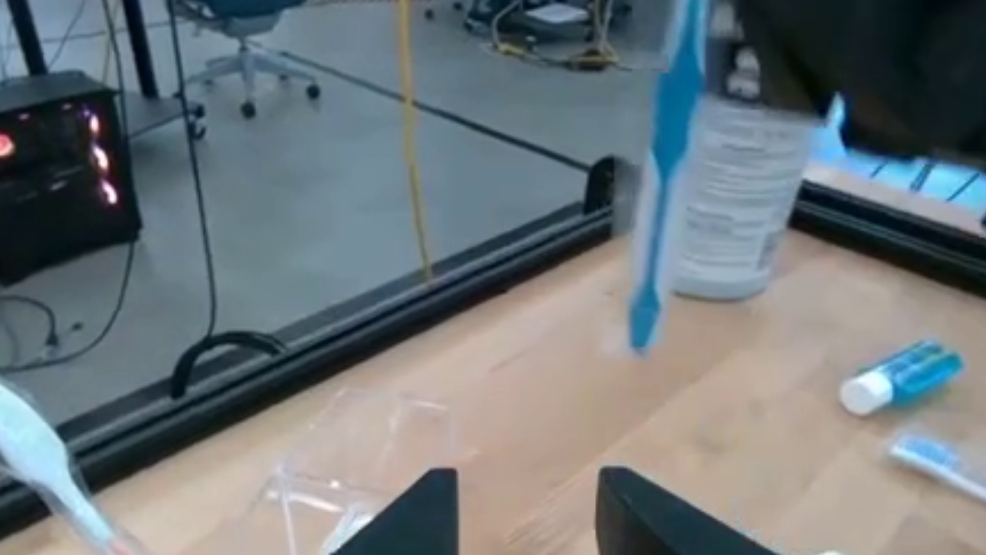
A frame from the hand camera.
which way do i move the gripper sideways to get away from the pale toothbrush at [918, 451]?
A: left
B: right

A: left

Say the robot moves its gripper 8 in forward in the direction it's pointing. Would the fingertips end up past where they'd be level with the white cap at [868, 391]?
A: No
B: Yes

A: No

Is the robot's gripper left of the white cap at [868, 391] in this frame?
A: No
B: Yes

B: Yes

